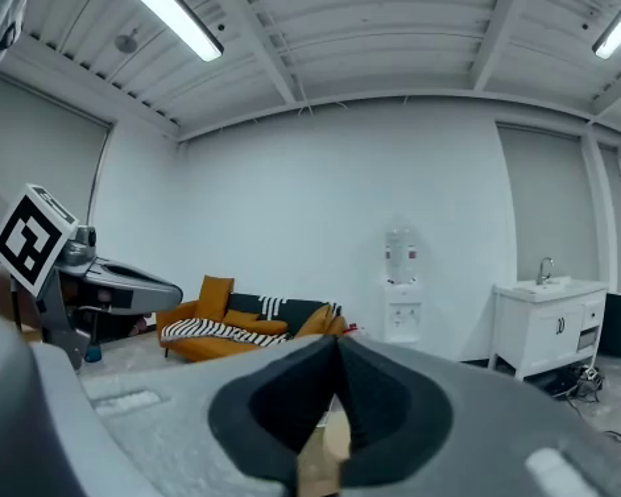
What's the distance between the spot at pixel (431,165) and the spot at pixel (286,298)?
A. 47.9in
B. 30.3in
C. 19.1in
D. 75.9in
D. 75.9in
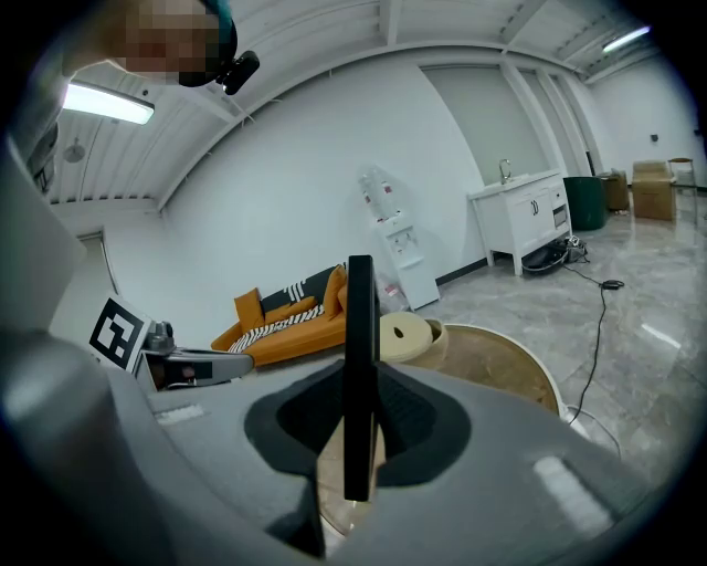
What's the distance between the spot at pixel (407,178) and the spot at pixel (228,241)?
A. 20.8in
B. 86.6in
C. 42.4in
B. 86.6in
